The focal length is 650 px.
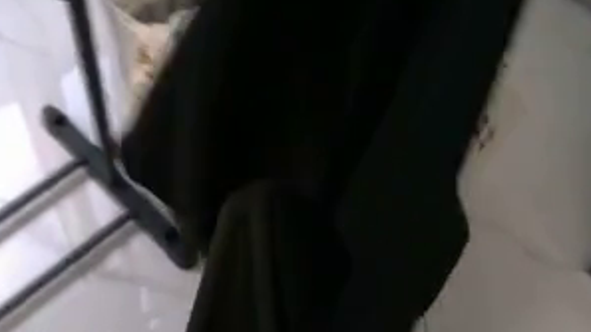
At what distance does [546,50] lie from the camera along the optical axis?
146.9cm

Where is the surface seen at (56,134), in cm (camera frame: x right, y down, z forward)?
(-43.2, -5.8, 112.7)

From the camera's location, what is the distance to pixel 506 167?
127.8 centimetres

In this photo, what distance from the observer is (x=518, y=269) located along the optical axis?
1.157 metres

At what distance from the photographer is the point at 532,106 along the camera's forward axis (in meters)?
1.375

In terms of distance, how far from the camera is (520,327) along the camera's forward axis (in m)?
1.095

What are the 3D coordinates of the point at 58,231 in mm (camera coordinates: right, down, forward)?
(-401, 111, 1045)

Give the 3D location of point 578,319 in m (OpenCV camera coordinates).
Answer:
(0.465, 0.258, 1.119)

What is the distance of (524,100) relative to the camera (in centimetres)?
138.1

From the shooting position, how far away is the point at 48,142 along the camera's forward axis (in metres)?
1.134

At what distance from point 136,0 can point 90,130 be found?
33.7cm

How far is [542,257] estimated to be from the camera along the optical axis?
1.180 meters

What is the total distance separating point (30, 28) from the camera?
4.153 feet
